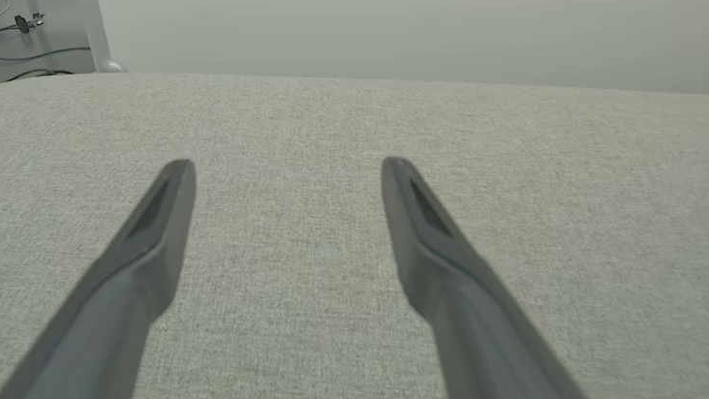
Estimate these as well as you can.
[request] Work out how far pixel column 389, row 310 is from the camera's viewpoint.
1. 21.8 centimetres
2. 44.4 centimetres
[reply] 1.
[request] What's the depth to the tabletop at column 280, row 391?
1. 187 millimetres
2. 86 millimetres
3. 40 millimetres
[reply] 1.
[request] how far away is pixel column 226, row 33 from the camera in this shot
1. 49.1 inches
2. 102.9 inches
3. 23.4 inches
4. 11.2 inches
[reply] 3.
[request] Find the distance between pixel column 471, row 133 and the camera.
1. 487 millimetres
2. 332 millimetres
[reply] 2.
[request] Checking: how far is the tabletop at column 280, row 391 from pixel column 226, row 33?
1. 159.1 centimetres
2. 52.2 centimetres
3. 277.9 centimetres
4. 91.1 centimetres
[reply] 2.
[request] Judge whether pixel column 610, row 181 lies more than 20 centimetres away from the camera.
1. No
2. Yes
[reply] 2.
